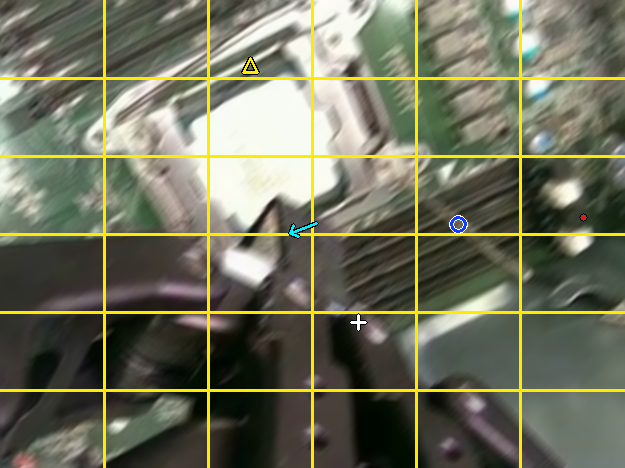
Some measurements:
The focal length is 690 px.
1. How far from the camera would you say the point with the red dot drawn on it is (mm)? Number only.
259
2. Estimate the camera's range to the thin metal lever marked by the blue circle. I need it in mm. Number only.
265
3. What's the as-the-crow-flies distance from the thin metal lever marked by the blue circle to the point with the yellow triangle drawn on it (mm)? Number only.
97
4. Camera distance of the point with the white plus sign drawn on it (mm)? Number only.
137
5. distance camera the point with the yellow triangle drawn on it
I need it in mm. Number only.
229
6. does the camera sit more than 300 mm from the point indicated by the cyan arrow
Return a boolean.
False
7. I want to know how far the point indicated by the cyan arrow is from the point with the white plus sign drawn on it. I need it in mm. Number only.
30
